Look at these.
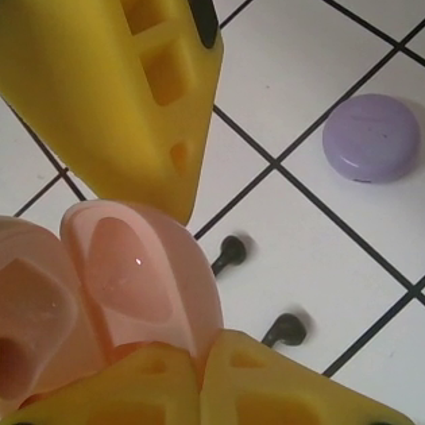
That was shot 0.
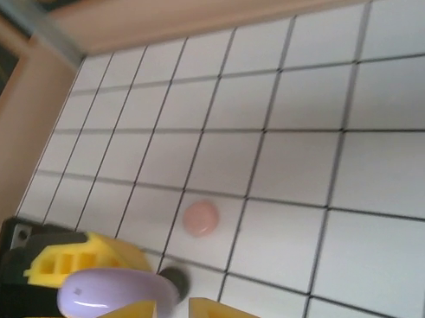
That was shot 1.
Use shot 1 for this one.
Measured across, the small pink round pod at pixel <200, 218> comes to 5.5 cm.
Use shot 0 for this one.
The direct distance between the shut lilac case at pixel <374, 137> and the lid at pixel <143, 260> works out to 21.6 cm.
